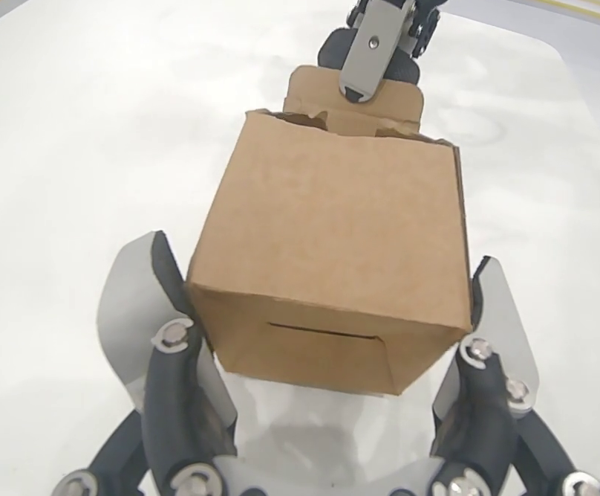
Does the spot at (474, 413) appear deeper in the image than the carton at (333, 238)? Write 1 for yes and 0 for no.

0

